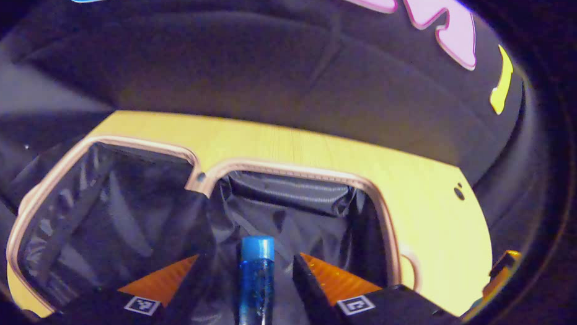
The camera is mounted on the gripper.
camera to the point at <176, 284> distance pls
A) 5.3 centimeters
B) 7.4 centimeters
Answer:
B
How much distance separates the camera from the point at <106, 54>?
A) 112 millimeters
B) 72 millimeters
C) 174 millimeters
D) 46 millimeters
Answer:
C
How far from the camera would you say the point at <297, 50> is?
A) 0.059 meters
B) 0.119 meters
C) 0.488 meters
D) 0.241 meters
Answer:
D
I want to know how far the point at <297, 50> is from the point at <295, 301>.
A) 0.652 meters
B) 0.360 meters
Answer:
B
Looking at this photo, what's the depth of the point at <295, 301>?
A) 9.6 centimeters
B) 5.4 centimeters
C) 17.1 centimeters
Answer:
C
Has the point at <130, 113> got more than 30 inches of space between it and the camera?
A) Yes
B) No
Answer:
B
